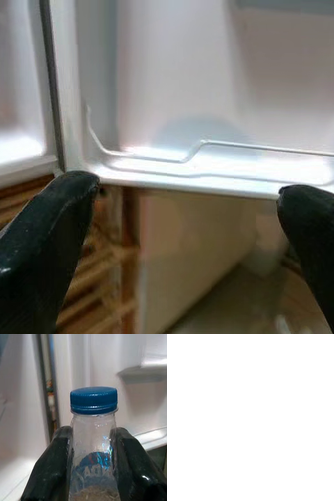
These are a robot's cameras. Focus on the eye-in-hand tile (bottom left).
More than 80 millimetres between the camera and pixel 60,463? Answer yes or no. no
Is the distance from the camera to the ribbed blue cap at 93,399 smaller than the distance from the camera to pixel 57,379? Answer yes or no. yes
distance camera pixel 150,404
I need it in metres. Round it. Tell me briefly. Relative to the camera, pixel 150,404 sits at a depth of 0.44 metres.
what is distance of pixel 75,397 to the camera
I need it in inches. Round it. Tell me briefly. Pixel 75,397 has a depth from the camera of 3 inches.
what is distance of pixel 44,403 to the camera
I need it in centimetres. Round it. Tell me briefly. From the viewpoint of this photo, pixel 44,403 is 35 centimetres away.
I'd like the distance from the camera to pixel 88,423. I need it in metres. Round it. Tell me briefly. The camera sees pixel 88,423 at a depth of 0.08 metres.
